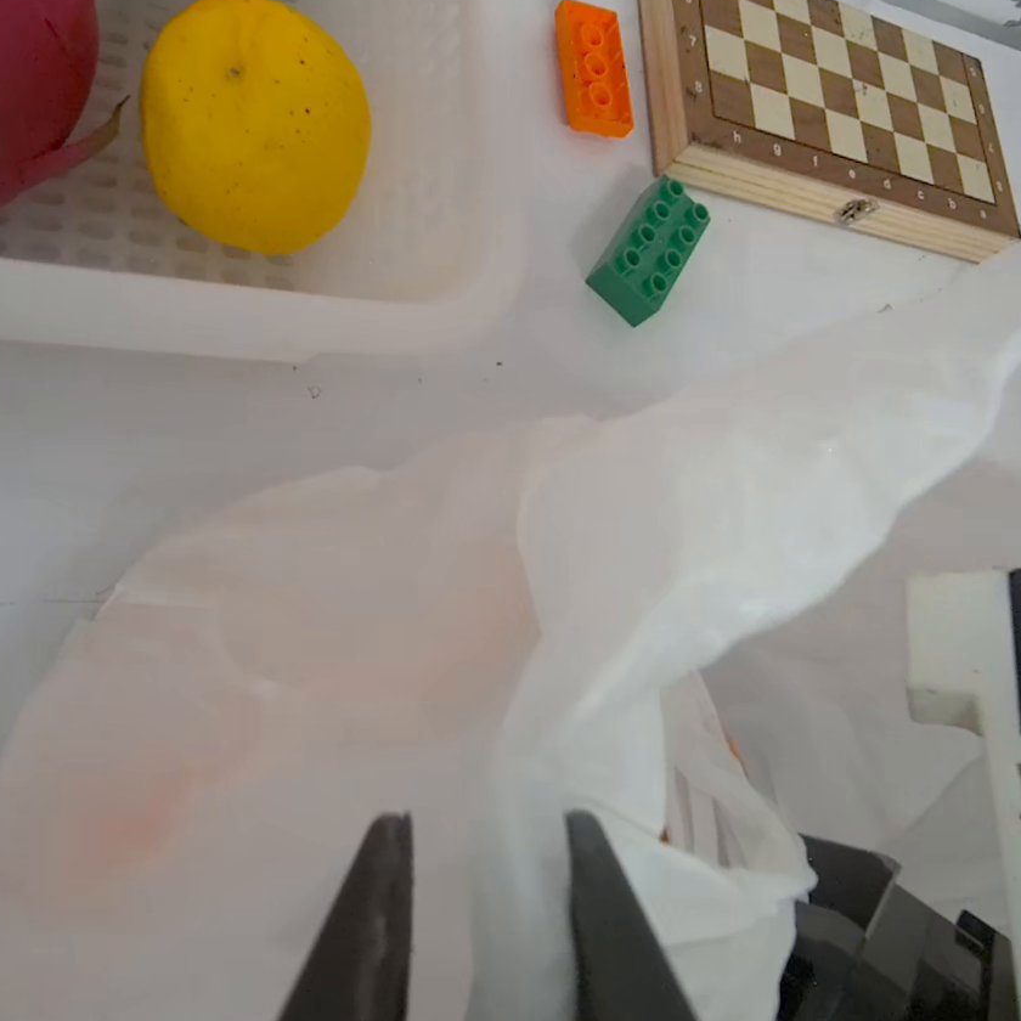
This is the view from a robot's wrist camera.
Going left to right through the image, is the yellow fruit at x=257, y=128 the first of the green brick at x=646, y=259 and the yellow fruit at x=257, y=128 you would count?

yes

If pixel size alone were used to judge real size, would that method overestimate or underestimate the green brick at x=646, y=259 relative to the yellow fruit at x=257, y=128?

underestimate

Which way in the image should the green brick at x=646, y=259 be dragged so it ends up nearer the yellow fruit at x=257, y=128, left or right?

left

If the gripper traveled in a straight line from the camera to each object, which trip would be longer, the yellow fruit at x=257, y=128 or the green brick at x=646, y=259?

the green brick

